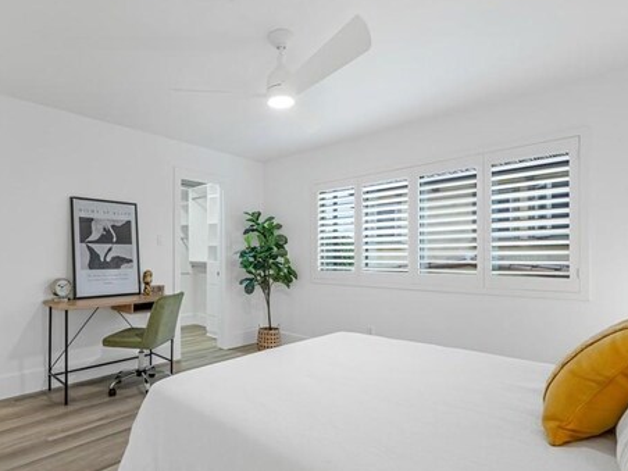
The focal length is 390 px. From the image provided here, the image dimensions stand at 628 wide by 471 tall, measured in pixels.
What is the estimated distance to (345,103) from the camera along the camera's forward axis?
344cm

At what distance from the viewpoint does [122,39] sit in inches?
89.0

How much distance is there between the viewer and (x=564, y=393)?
124 centimetres

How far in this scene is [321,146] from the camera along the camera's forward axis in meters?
4.75

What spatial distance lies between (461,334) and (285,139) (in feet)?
8.78

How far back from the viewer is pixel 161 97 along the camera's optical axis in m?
3.11

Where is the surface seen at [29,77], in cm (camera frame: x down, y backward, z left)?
(-117, -266, 209)

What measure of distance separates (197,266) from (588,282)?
5078mm

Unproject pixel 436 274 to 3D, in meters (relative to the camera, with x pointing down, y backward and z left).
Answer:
(0.38, -3.88, -1.15)

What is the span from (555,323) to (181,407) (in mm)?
3025

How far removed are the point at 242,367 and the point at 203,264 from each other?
181 inches

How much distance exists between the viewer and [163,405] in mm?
1480

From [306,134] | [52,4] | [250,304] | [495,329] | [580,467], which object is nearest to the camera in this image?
[580,467]

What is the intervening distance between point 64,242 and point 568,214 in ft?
13.8

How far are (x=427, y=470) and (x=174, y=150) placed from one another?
404 centimetres

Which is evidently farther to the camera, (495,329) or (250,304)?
(250,304)

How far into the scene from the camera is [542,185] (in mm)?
3389

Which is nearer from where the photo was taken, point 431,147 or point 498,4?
point 498,4

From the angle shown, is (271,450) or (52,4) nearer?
(271,450)

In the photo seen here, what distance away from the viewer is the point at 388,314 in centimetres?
416

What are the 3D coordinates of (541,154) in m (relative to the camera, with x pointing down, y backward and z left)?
(-0.63, -3.40, -1.79)

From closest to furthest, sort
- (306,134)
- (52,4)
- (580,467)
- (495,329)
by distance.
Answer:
(580,467), (52,4), (495,329), (306,134)

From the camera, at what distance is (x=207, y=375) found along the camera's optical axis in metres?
1.70
